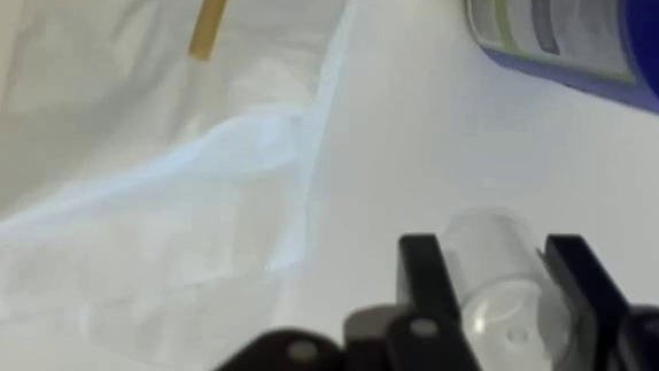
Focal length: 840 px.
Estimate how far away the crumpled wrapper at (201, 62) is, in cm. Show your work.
Real size ≈ 10.1 cm
Opposite edges: (23, 10), (328, 100)
Size in the image = sqrt((328 - 23)^2 + (100 - 10)^2) = 318 px
Depth = focal length * real size / size in the image = 840 * 10.1 / 318 = 26.7 cm
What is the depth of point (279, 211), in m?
0.289
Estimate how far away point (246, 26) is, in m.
0.272
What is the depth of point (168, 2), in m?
0.269
